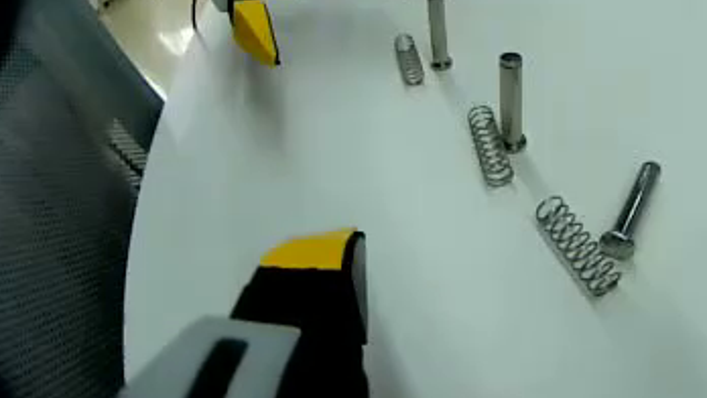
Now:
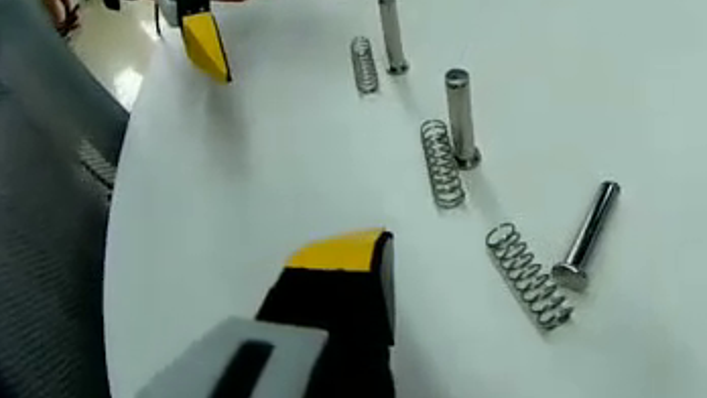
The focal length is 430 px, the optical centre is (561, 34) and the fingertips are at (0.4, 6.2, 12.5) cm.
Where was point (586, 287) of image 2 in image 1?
[631, 256]
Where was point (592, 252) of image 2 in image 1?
[637, 224]
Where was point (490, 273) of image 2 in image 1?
[539, 244]
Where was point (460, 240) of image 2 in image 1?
[507, 215]
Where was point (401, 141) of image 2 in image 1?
[444, 130]
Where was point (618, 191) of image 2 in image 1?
[658, 172]
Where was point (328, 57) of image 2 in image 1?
[372, 51]
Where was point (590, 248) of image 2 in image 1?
[636, 219]
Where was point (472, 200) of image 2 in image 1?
[519, 178]
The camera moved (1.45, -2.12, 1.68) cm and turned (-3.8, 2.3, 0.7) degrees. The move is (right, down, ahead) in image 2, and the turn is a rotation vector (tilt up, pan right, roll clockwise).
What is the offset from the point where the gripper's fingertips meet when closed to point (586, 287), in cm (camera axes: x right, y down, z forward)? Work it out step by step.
In image 1: (631, 256)
Lens distortion: too large to triangulate
Depth ~ 16.4 cm
Right of the camera ~ 1.1 cm
Down from the camera ~ 11.0 cm
Offset = (right, down, depth) - fingertips = (1.1, 11.0, 16.4) - (0.4, 6.2, 12.5) = (0.7, 4.8, 3.9) cm
Would the fingertips close on that exact spot? no
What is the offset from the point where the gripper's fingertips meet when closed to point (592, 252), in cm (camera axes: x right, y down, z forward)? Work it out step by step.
In image 1: (637, 224)
Lens distortion: too large to triangulate
Depth ~ 17.5 cm
Right of the camera ~ 1.4 cm
Down from the camera ~ 9.8 cm
Offset = (right, down, depth) - fingertips = (1.4, 9.8, 17.5) - (0.4, 6.2, 12.5) = (1.0, 3.6, 5.0) cm
Would the fingertips close on that exact spot? no
